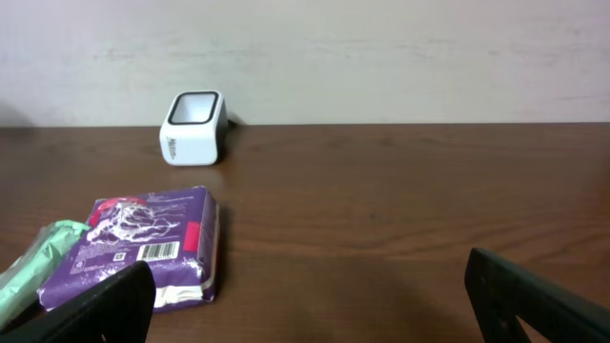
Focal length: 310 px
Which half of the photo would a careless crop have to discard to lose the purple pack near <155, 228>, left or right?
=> Left
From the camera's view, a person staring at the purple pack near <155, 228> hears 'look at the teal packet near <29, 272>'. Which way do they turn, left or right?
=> Left
